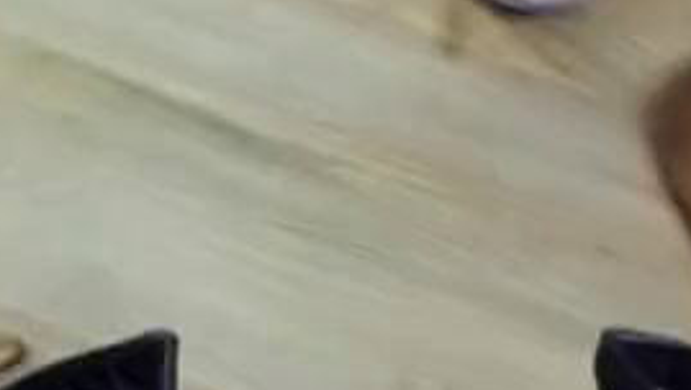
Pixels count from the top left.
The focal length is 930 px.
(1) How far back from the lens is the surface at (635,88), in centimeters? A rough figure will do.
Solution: 57 centimeters
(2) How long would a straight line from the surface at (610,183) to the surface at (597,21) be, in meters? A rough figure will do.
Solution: 0.10 meters
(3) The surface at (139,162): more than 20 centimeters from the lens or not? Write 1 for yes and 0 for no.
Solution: 1
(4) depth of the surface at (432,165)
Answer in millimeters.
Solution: 518 millimeters
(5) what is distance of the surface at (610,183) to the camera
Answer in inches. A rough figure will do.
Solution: 21 inches
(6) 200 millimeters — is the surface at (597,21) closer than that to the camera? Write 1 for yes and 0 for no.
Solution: 0
